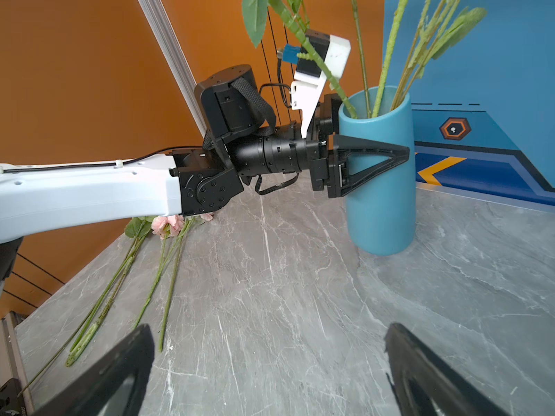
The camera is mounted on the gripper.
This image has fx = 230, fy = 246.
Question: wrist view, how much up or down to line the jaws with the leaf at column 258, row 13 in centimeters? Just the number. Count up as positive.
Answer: 12.1

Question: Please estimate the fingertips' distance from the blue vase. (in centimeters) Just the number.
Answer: 25.5

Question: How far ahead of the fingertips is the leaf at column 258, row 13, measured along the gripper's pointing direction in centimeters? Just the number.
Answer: 12.5

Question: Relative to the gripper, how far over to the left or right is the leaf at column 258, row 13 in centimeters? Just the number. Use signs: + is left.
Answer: 0.5

